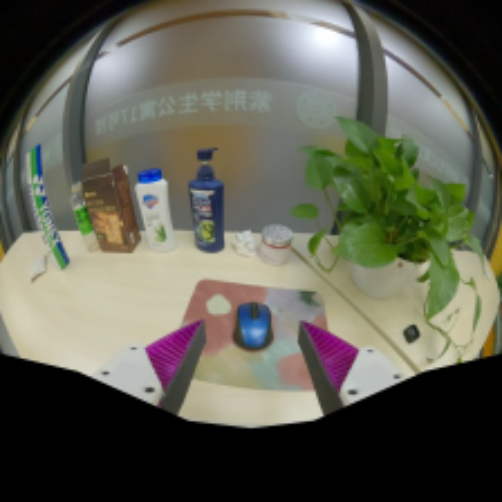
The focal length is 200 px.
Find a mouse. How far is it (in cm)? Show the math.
Position in the image: (254, 326)
Edge pixels: (236, 326), (270, 326)
Span in the image = 270 - 236 = 34 px
True span: about 5.1 cm
Depth = focal length * true span / span in the image = 200 * 5.1 / 34 = 30.0 cm
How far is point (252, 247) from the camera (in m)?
0.47
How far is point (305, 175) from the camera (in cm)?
35.9
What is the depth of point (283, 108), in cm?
42.5
